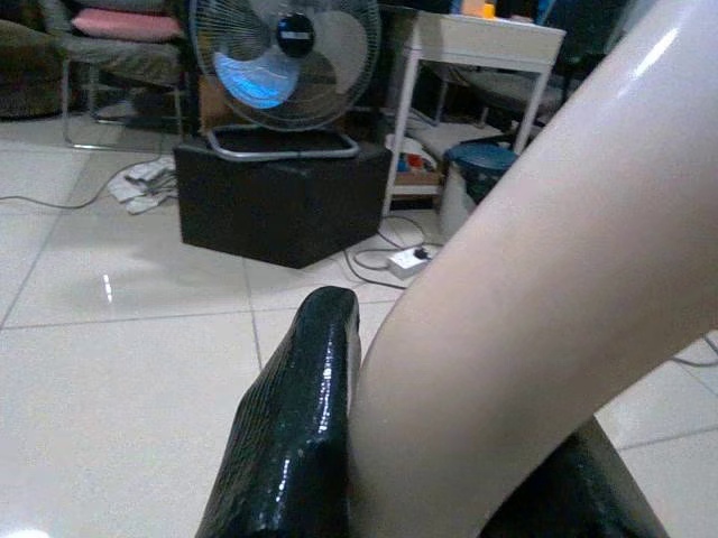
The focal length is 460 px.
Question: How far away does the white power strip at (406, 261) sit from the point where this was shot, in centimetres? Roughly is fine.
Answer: 125 centimetres.

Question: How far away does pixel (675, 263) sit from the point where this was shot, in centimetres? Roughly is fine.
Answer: 6 centimetres.

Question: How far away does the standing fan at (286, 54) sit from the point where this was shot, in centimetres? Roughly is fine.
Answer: 98 centimetres.

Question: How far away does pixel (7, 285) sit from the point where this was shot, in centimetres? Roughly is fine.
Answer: 100 centimetres.

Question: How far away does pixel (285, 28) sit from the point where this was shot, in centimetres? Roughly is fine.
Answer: 96 centimetres.

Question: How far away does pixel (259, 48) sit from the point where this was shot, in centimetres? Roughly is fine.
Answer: 99 centimetres.

